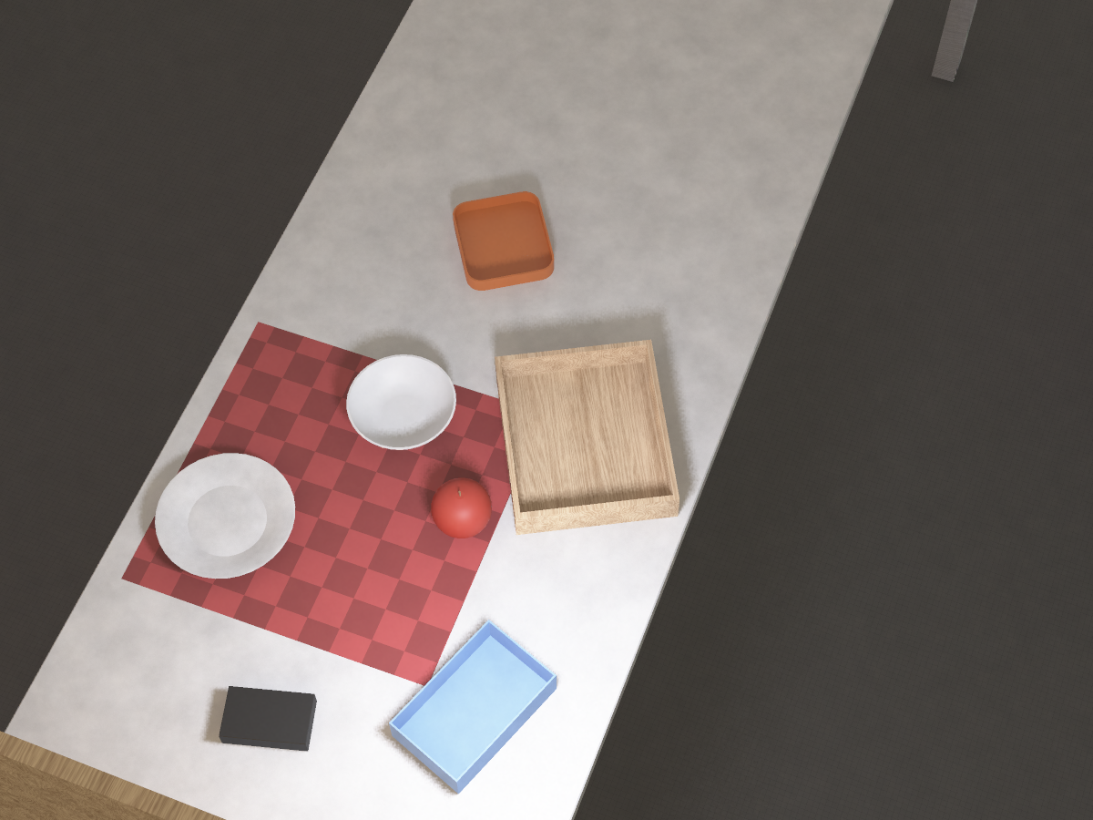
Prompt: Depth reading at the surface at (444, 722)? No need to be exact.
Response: The depth is 2.3 m.

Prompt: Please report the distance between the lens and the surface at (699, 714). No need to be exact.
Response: Around 3.2 m.

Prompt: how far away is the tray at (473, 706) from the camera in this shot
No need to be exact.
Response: Close to 2.3 m.

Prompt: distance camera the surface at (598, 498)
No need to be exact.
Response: About 2.4 m.

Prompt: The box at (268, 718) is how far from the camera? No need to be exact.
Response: Its depth is about 2.3 m.

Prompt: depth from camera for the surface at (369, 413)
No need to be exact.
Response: Depth: 2.5 m.

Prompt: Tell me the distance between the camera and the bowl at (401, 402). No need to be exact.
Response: I'd estimate 2.5 m.

